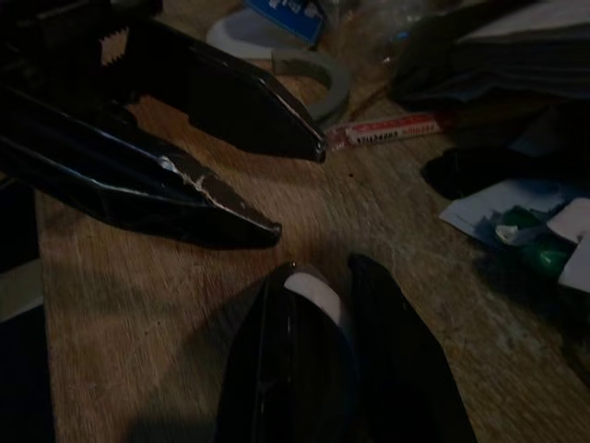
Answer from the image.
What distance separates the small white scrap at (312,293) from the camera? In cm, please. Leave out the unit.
9.0

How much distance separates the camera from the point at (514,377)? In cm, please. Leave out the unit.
10.4

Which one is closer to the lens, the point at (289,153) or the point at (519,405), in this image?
point at (519,405)

